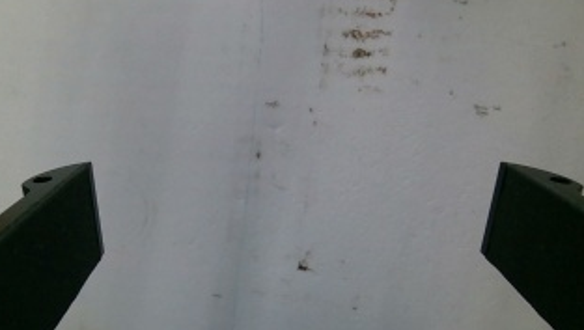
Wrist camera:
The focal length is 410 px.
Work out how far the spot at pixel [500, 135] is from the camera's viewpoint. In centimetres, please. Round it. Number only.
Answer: 26
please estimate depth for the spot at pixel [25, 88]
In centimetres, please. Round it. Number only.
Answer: 23
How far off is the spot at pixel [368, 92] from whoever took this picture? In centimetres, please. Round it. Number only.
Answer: 25
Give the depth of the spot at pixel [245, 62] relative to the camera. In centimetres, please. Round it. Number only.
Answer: 24
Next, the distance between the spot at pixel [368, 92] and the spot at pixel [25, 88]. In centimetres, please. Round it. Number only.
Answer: 21
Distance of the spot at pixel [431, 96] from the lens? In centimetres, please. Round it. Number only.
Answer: 25
